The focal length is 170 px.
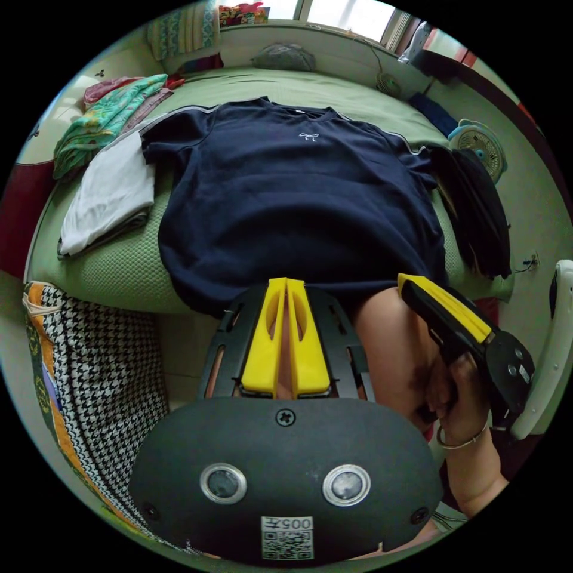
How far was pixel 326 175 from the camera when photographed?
264 millimetres

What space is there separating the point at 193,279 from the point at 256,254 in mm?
95

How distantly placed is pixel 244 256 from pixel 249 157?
0.20 metres

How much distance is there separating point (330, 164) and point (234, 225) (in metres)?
0.23

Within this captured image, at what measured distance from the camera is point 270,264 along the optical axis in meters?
0.23

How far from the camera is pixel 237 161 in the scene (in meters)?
0.24

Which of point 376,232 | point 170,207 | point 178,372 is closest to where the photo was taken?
point 170,207

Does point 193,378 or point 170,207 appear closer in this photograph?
point 170,207

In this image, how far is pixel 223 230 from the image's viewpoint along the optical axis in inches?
8.91

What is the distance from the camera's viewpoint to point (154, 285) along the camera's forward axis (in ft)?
0.74

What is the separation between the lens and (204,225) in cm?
22.2

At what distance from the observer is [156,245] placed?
0.22 m

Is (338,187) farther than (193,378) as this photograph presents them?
No

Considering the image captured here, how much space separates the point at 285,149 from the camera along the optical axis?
0.843 feet

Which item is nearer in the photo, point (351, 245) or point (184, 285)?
point (184, 285)

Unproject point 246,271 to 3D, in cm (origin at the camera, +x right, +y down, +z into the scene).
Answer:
(-6.0, -2.8, 22.7)

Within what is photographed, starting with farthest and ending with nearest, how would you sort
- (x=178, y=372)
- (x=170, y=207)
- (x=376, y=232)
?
1. (x=178, y=372)
2. (x=376, y=232)
3. (x=170, y=207)

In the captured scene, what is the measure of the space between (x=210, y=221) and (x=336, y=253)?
0.20 meters

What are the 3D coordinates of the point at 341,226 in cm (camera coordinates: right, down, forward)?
(8.0, -10.1, 24.2)

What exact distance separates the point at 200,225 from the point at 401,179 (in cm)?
42.8

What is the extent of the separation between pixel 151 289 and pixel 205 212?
0.16m

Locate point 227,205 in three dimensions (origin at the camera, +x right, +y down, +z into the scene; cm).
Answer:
(-9.8, -13.5, 23.1)

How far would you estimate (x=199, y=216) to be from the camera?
0.22 metres
